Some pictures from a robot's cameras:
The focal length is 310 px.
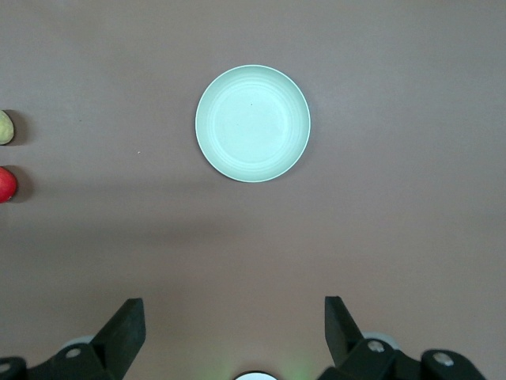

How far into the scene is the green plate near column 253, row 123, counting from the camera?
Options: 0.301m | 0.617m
0.617m

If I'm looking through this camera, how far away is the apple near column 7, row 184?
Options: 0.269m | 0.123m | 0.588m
0.588m

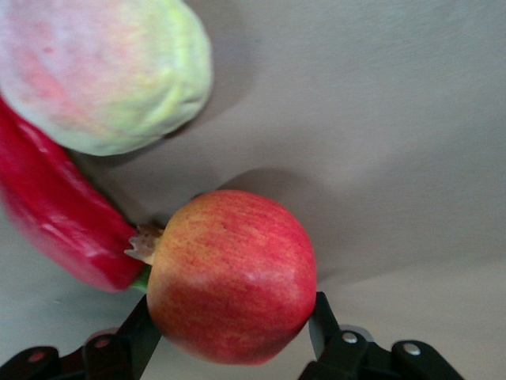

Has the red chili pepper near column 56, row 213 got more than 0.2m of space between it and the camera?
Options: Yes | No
No

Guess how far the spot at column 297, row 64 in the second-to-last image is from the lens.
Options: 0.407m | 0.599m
0.599m

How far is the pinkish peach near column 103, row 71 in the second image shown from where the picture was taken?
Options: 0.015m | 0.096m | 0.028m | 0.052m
0.096m

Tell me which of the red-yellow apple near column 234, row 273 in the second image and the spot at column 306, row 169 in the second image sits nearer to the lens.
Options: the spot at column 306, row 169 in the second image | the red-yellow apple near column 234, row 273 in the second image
the red-yellow apple near column 234, row 273 in the second image

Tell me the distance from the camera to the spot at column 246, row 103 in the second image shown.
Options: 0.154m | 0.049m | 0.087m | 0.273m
0.154m

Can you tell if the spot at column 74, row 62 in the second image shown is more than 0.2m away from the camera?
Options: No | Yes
No

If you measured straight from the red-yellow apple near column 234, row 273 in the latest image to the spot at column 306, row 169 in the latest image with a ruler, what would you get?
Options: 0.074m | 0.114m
0.074m

